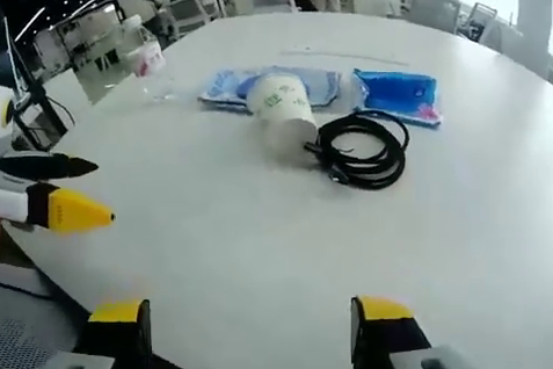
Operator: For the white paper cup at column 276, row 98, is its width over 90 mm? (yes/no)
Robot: No
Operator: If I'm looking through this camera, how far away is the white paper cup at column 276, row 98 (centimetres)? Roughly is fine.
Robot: 24 cm
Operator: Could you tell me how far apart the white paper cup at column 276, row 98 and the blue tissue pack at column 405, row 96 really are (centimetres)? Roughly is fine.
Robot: 19 cm
